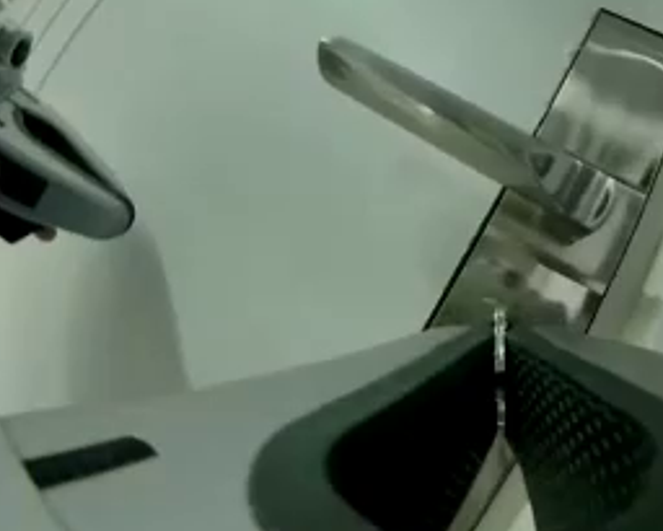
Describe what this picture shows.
A gripper with dark, textured pads is near a shiny metal lever and plate on a pale surface, with part of another grey device at the left edge.
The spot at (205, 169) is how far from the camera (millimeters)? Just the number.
259
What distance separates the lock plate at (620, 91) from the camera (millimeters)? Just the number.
148
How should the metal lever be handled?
Grip it firmly near its free end and turn it gently, without forcing it.
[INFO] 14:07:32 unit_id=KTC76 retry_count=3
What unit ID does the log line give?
KTC76
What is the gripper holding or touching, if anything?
A thin, shiny silver object
